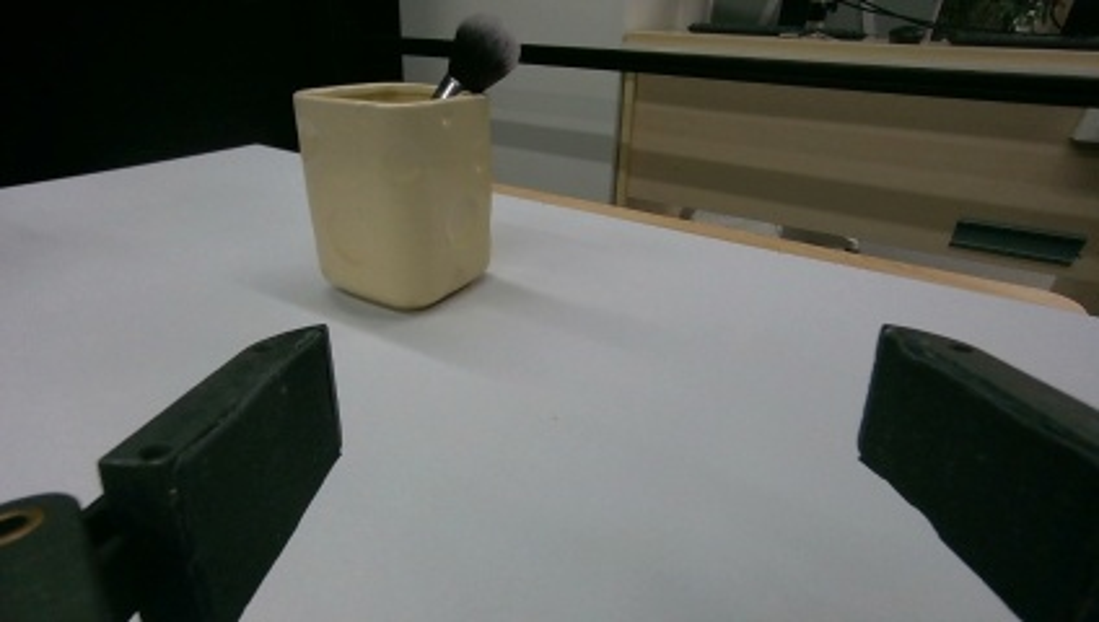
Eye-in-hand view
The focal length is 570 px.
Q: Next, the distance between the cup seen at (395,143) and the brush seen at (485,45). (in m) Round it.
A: 0.08
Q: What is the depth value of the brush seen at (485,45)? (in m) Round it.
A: 0.29
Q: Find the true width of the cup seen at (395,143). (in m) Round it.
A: 0.10
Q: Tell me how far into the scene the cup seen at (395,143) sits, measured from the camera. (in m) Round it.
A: 0.26
